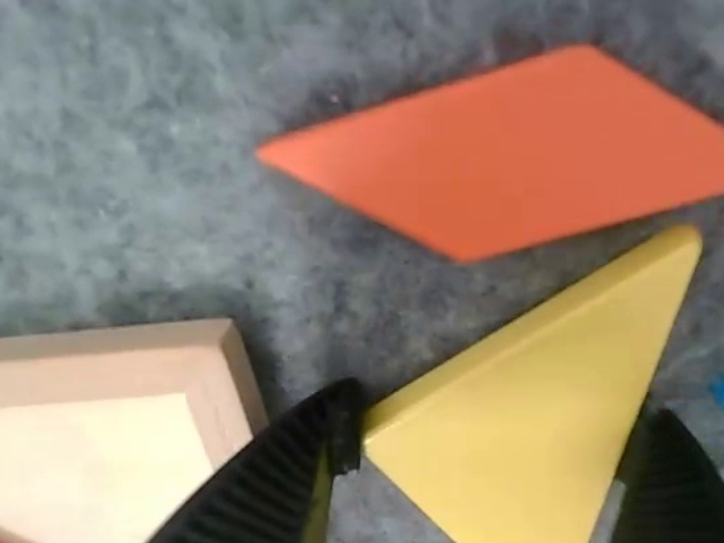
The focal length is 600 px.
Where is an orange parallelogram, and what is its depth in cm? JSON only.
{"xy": [523, 147], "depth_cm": 8.4}
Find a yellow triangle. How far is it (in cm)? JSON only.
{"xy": [523, 480], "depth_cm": 11.9}
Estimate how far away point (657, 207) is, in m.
0.087
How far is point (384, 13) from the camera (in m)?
0.084
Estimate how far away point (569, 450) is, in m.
0.115
